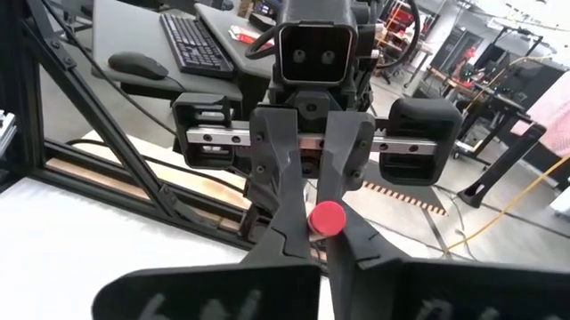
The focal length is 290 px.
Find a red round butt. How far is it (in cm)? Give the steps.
Pixel: (327, 218)
Opposite edges: (312, 210), (343, 226)
Apparent size = sqrt((343 - 312)**2 + (226 - 210)**2) = 35 px
Physical size ~ 1.1 cm
Depth = focal length * physical size / apparent size = 290 * 1.1 / 35 = 9.1 cm
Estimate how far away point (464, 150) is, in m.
4.08
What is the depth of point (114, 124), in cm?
37.3
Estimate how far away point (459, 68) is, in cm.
422.3
